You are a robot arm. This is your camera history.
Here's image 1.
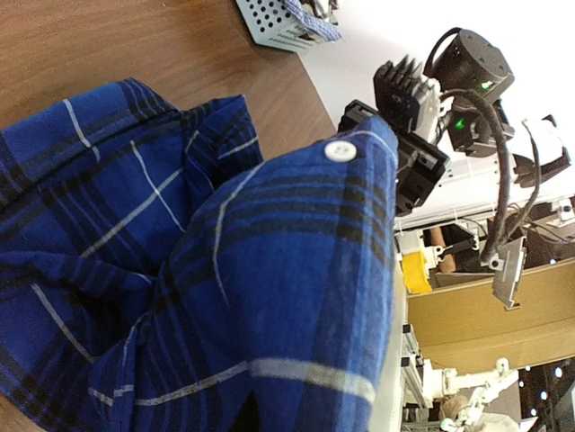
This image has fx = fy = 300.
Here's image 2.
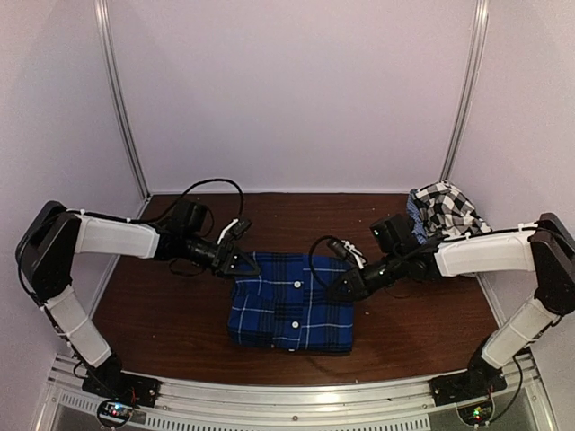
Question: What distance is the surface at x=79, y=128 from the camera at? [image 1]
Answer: 15.2 centimeters

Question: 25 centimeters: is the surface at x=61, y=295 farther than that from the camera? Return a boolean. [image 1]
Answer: false

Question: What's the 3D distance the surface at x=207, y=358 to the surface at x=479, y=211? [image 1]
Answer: 83.8 centimeters

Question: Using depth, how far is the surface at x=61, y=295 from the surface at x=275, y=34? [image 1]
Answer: 42.9 centimeters

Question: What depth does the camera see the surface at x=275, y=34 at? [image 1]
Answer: 39.2 centimeters

